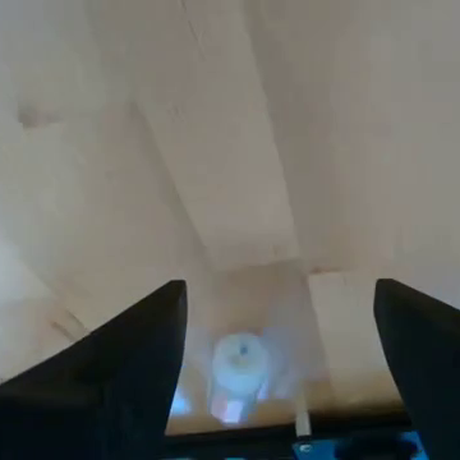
The separation between the fingertips and the small white bottle seen at (x=238, y=371) measures 19.9 centimeters.
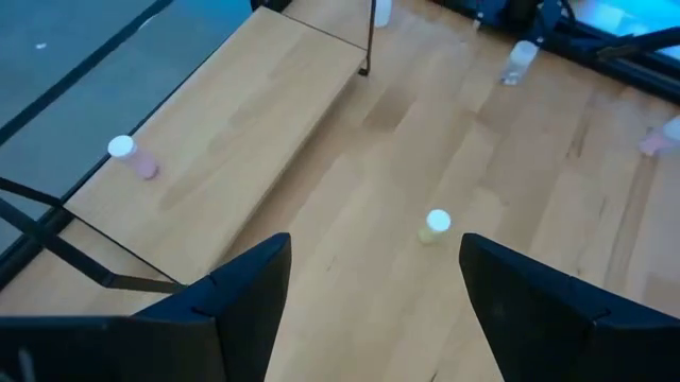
The separation between the fingertips and the tiny pink-tinted bottle seen at (x=131, y=156) measures 36.9 centimeters.
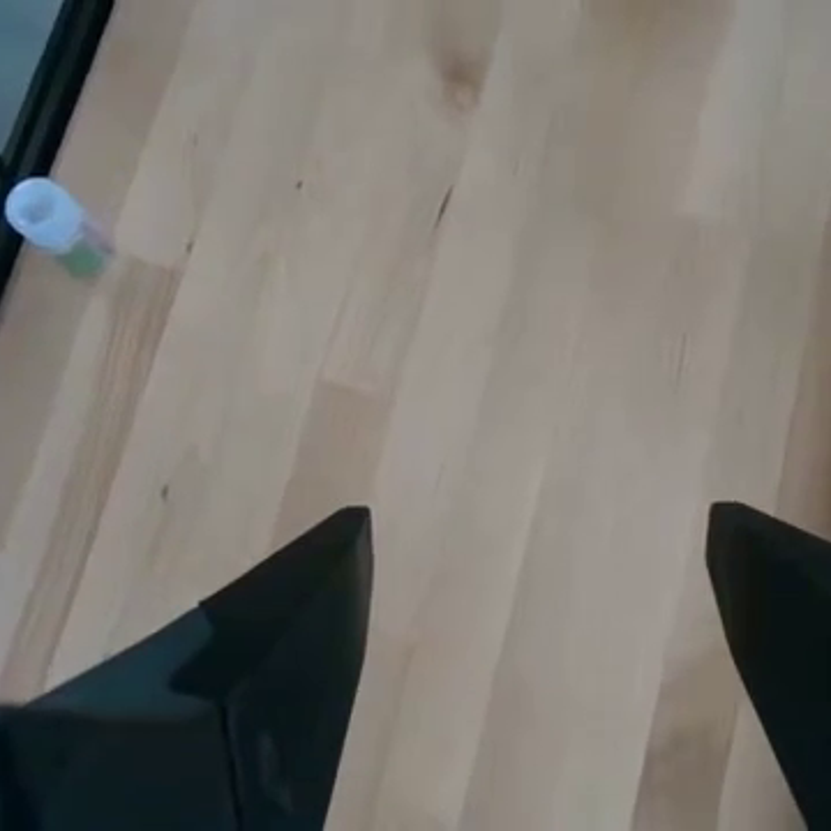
The separation between the fingertips and the single bottle seen at (x=47, y=218) measures 38.0 centimeters.
